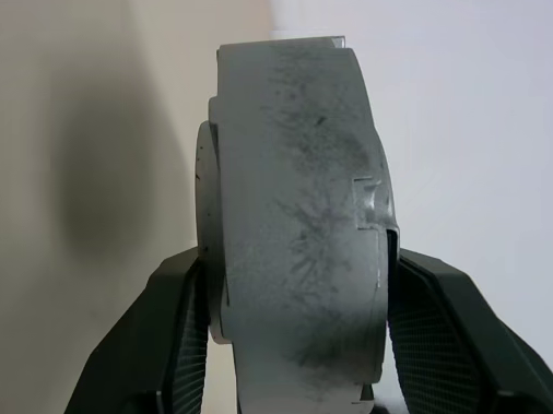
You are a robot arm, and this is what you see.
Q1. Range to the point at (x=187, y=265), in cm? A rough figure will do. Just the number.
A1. 9

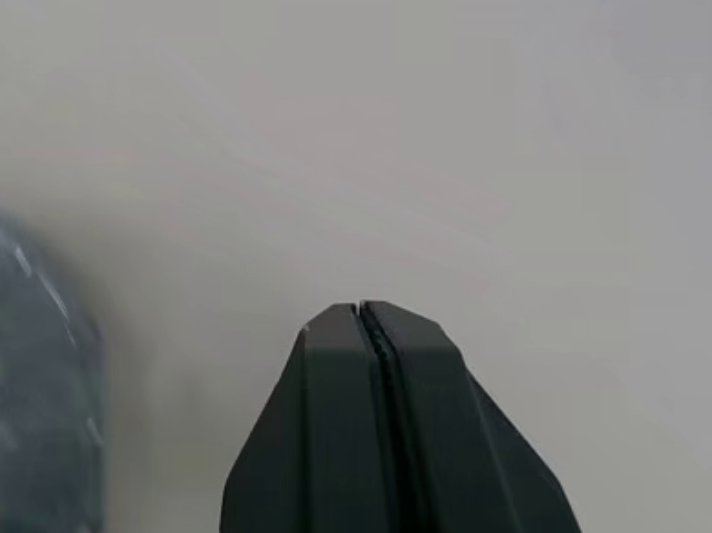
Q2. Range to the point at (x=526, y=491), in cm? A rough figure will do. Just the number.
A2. 7

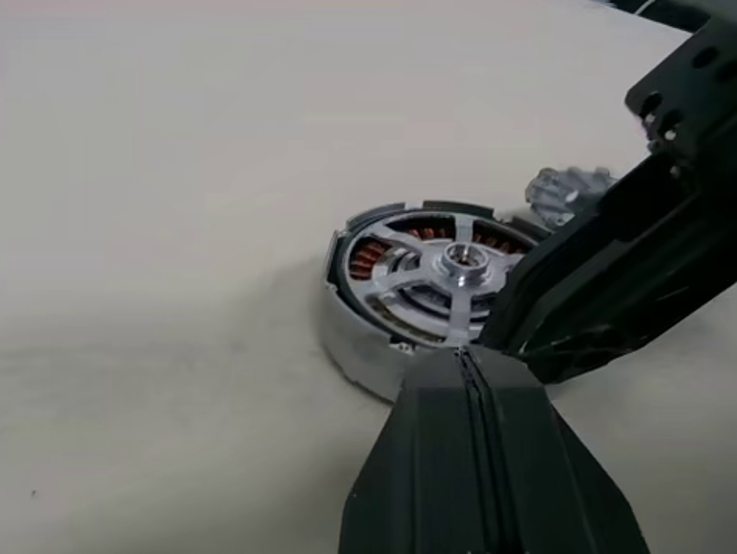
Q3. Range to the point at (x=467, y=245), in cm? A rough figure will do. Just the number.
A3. 21

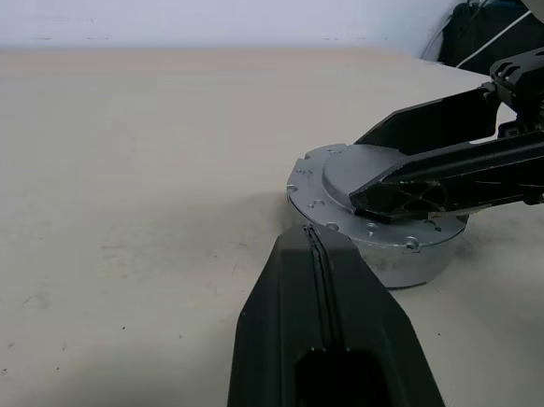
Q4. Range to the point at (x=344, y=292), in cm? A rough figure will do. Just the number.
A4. 7

